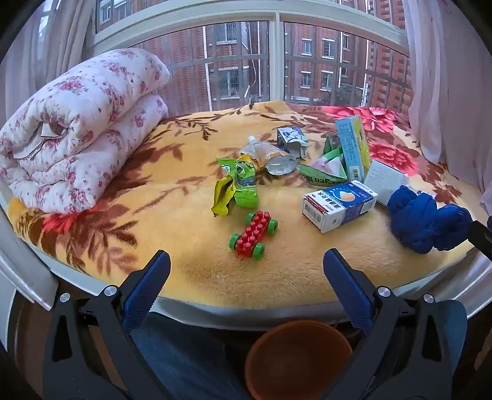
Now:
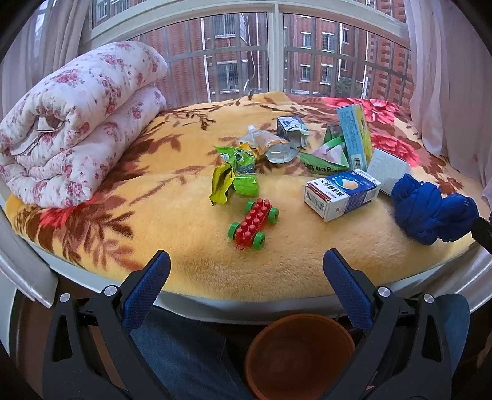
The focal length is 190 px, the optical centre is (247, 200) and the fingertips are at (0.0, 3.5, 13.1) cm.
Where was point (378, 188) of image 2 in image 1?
[375, 199]
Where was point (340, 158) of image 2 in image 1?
[338, 170]
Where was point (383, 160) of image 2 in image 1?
[380, 171]
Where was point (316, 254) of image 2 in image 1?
[313, 264]
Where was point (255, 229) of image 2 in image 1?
[254, 240]
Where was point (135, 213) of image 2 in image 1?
[139, 222]
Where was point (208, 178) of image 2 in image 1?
[209, 189]
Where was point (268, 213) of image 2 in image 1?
[267, 225]
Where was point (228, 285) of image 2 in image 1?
[228, 293]
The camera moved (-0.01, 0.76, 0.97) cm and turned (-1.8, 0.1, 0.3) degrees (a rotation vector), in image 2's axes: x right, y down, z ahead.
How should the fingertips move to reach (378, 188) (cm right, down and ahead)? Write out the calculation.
Same point in image 1: (375, 199)
Lens distortion: too large to triangulate
Depth by eye ≈ 22.9 cm
Right of the camera ≈ 19.3 cm
Down from the camera ≈ -1.7 cm
Offset = (right, down, depth) − fingertips = (19.3, -1.7, 22.9) − (0.0, 3.5, 13.1) = (19.3, -5.2, 9.8) cm
Between the fingers? no
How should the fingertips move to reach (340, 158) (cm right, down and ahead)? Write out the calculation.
Same point in image 1: (338, 170)
Lens distortion: too large to triangulate
Depth by eye ≈ 26.8 cm
Right of the camera ≈ 14.7 cm
Down from the camera ≈ -6.6 cm
Offset = (right, down, depth) − fingertips = (14.7, -6.6, 26.8) − (0.0, 3.5, 13.1) = (14.7, -10.1, 13.7) cm
Between the fingers? no
